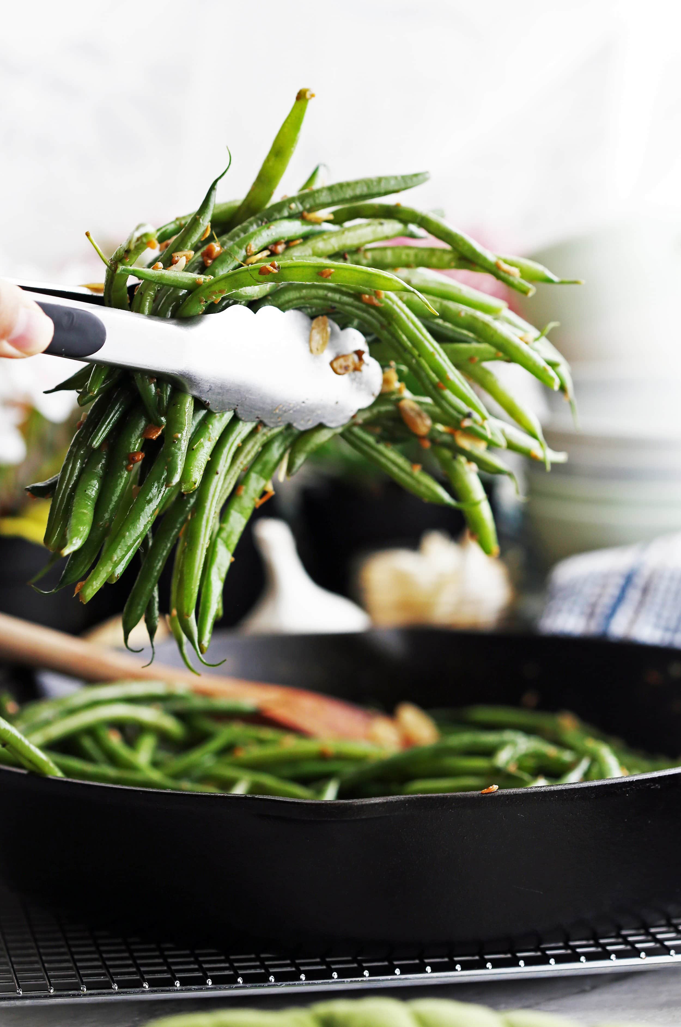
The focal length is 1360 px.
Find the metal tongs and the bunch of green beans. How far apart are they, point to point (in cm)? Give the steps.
Metal tongs: pixel (222, 357), depth ≈ 39.3 cm
Bunch of green beans: pixel (229, 459), depth ≈ 42.7 cm
Gap across the image ≈ 2.8 cm
Depth gap = 42.7 - 39.3 = 3.4 cm
Straight-line distance = √(gap across the image² + depth gap²) = √(2.8² + 3.4²) = 4.4 cm
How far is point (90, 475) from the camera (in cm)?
40.6
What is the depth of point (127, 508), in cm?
40.7
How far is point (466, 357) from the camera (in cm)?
45.4
